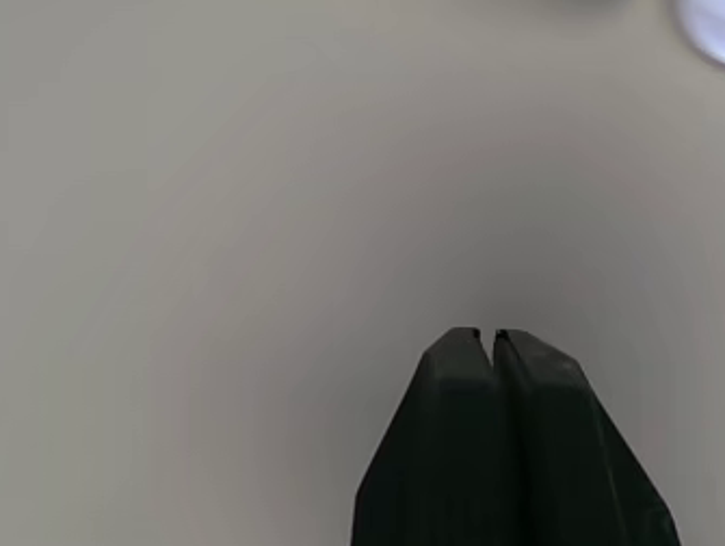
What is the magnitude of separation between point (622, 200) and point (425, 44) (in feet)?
0.166

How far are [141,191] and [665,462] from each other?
0.121 m

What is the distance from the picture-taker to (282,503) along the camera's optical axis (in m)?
0.165

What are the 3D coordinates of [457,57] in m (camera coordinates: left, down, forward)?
(-0.019, -0.042, 0.170)

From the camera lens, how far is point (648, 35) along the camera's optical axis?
6.18 inches

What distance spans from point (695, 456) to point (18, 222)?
153 millimetres

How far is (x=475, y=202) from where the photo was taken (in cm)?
16.4

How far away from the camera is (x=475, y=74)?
16.8cm

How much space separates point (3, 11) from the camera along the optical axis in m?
0.212

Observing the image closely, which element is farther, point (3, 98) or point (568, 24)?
point (3, 98)

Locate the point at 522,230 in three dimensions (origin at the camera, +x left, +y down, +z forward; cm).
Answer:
(-3.0, -0.8, 16.0)

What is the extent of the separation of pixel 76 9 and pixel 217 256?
0.071 m

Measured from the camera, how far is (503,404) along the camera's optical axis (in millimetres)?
98

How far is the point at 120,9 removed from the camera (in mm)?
200

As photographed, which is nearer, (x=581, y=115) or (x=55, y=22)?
(x=581, y=115)

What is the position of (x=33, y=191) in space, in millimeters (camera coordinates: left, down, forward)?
(74, -18, 200)

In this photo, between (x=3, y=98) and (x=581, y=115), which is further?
(x=3, y=98)

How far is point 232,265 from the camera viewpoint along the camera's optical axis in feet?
0.587

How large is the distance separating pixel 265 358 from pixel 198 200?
0.037m

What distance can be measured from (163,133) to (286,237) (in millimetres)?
39

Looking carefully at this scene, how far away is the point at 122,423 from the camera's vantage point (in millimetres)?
181
